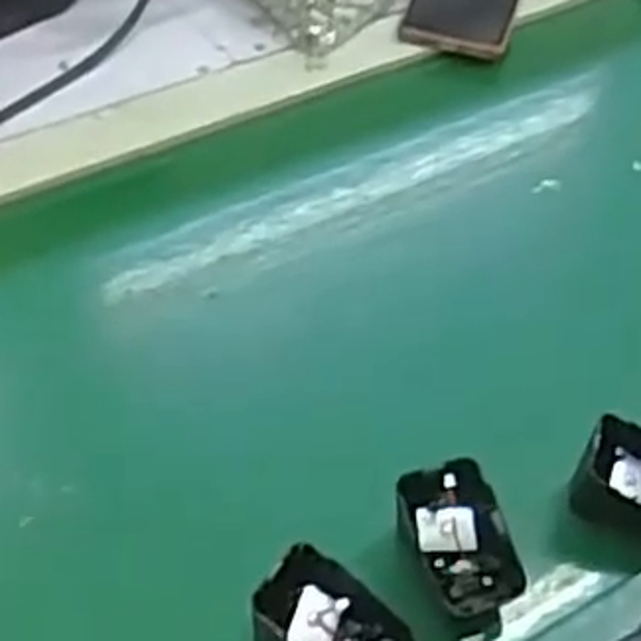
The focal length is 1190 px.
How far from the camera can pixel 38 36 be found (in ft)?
2.790

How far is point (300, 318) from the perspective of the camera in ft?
2.357

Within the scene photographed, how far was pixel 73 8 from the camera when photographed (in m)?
0.882

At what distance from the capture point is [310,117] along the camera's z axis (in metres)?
0.795

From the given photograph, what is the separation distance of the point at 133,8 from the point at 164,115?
0.132 metres

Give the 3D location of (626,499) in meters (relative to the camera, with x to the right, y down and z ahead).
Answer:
(0.144, 0.085, 0.559)

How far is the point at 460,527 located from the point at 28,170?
14.71 inches

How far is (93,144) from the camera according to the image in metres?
0.770

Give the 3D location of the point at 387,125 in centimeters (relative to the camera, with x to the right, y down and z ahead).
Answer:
(4.4, -12.9, 79.4)

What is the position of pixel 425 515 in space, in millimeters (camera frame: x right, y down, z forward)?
(49, 91, 551)

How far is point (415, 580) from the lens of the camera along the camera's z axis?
21.26 inches

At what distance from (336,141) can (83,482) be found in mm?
274

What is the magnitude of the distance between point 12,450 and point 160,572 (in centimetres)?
11.3

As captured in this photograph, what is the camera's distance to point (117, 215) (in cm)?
73.8

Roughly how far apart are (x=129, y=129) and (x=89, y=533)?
0.877 ft

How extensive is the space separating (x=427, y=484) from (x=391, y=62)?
402mm

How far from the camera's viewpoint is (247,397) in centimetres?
71.4

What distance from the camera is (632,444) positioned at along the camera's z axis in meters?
0.583
